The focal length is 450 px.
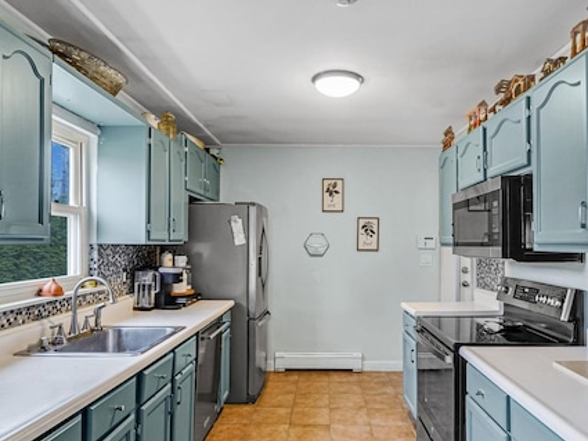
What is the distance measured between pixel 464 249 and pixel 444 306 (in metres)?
0.85

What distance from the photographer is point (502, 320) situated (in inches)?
106

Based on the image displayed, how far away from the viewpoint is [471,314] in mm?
2902

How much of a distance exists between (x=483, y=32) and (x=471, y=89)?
33.0 inches

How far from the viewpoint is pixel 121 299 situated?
3.11 m

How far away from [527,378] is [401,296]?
3.07 metres

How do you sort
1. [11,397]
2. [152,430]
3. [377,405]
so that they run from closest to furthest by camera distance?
[11,397]
[152,430]
[377,405]

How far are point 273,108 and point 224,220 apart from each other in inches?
40.0

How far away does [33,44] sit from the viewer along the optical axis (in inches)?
68.9

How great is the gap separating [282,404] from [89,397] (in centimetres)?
246

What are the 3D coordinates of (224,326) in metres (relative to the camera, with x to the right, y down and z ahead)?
(-0.52, 0.82, 3.46)

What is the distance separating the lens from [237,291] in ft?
12.4

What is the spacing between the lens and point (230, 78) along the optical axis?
290cm

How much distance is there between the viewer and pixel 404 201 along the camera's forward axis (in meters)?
4.62

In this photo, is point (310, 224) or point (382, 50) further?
point (310, 224)

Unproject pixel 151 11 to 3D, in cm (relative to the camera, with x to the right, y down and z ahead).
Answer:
(-63, -93, 210)

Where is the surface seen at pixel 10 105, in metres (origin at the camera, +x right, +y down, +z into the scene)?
(-0.95, -0.38, 1.60)

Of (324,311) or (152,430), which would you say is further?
(324,311)

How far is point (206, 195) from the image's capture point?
13.8ft

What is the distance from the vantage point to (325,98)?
127 inches

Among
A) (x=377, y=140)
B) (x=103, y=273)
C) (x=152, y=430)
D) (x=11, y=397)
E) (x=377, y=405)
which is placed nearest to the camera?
(x=11, y=397)

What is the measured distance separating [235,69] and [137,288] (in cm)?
168

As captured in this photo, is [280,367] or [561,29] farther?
[280,367]
